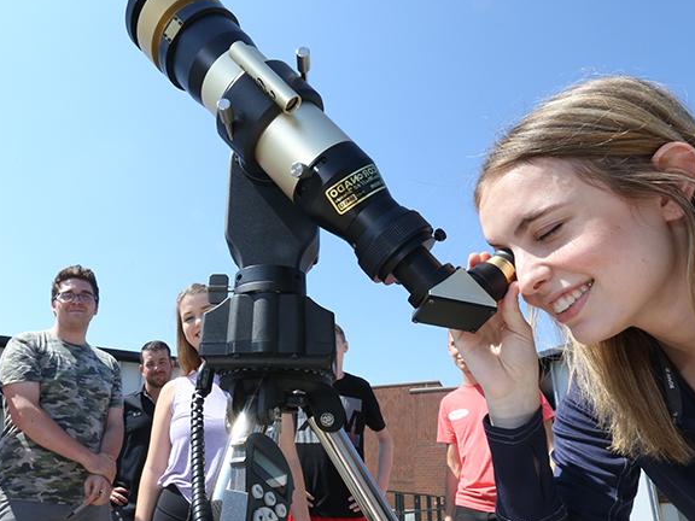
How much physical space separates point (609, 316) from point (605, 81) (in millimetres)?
510

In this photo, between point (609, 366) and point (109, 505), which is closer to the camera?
point (609, 366)

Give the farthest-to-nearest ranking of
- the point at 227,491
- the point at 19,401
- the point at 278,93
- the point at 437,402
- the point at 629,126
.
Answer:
1. the point at 437,402
2. the point at 19,401
3. the point at 629,126
4. the point at 278,93
5. the point at 227,491

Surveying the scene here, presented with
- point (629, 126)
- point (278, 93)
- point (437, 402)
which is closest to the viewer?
point (278, 93)

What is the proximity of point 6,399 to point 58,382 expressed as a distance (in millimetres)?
215

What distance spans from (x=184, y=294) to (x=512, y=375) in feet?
5.59

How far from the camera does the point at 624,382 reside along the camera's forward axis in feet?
4.31

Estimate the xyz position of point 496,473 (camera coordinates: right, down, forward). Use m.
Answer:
(0.27, 0.39, 1.12)

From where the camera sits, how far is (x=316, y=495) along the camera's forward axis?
2609 mm

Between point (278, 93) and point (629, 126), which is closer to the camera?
point (278, 93)

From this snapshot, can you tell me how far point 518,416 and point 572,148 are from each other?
51 cm

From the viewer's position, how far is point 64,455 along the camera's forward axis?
2282 mm

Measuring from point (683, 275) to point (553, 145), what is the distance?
351 millimetres

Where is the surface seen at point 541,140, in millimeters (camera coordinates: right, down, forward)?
(368, -231, 1199)

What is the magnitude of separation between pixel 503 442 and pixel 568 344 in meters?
0.46

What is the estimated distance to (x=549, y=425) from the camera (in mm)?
2935

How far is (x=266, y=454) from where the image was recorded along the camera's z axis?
0.78 meters

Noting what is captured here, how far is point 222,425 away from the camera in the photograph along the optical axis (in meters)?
1.98

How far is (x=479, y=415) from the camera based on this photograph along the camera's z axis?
3.42 meters

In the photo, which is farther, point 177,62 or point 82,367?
point 82,367

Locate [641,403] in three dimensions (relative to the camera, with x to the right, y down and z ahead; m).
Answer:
(0.58, 0.29, 1.25)

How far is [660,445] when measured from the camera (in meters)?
1.22

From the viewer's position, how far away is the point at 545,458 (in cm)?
111
